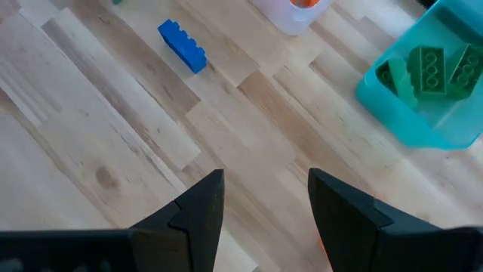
Does a 50 millimetres opening suffice to grasp the blue block at x=182, y=44 across its width? Return a boolean.
=> True
The length of the blue block at x=182, y=44 is what in mm?
=> About 71 millimetres.
Report the depth value at the blue block at x=182, y=44. [mm]
=> About 296 millimetres.
